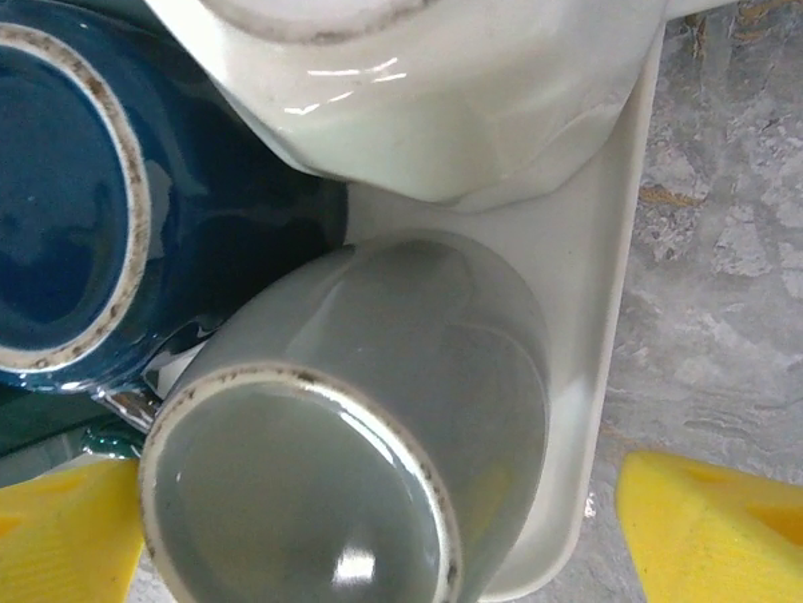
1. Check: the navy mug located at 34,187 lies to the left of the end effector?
yes
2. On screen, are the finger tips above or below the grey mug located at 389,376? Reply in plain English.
The finger tips appear below the grey mug located at 389,376 in the 2D image.
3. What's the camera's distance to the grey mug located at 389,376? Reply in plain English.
From the lens, the grey mug located at 389,376 is about 7.7 cm away.
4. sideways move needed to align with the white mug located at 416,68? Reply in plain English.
I need to move sideways to line up with the white mug located at 416,68, and the move is 0.3 cm to the right.
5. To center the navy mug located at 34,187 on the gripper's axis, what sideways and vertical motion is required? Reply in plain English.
To center the navy mug located at 34,187 on the tool axis, the gripper moves 7.0 cm to the left and 4.5 cm up.
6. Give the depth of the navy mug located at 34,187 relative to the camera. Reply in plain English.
The camera sees the navy mug located at 34,187 at a depth of 10.5 cm.
